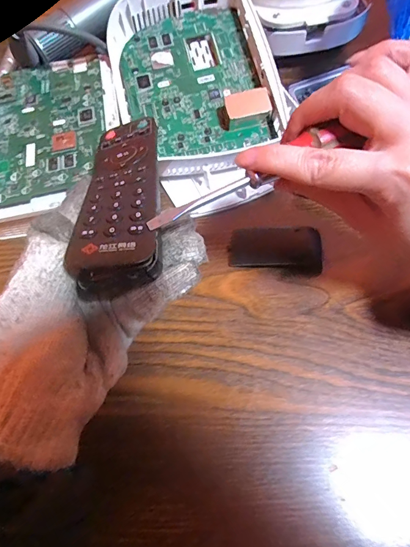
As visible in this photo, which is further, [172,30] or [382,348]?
[172,30]

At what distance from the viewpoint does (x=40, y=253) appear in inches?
6.95

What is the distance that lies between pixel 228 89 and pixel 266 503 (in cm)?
32.5

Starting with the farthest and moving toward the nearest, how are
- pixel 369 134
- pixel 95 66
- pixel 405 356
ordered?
pixel 95 66 > pixel 405 356 > pixel 369 134

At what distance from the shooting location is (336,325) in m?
0.26

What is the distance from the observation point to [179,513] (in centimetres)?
21.0

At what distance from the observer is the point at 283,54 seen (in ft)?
1.21

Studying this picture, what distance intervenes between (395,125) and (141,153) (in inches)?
5.74

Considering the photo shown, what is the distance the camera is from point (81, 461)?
21.6 cm

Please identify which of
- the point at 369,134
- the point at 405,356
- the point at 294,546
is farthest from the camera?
the point at 405,356

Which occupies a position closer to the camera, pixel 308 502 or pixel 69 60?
pixel 308 502

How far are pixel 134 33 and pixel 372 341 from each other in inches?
13.58

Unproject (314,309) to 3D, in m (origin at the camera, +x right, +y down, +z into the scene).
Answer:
(0.080, 0.027, 0.270)

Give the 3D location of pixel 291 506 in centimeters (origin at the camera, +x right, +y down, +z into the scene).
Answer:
(5.2, 13.9, 21.3)

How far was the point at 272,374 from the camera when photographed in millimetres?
249

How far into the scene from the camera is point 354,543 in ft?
0.67

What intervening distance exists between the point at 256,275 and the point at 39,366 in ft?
0.56

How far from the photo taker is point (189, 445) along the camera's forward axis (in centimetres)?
22.7

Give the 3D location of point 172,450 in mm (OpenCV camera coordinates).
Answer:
(-21, 113, 226)

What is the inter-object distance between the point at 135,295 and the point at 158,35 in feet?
0.93

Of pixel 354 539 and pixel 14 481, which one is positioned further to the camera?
pixel 354 539

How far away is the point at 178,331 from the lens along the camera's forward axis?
10.39 inches

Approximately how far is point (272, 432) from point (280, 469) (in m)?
0.02
